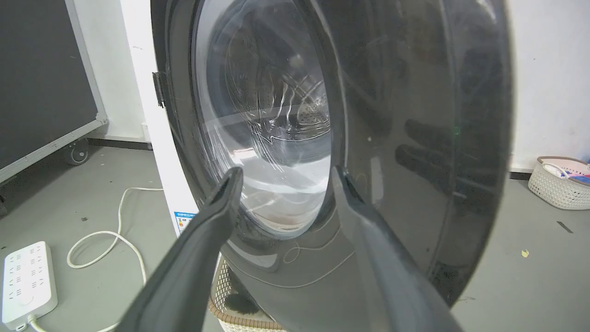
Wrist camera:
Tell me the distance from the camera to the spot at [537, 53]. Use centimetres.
81.0 centimeters
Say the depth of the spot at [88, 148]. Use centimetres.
105.2 centimeters
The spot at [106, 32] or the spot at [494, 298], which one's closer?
The spot at [494, 298]
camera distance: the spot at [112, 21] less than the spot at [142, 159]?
Yes
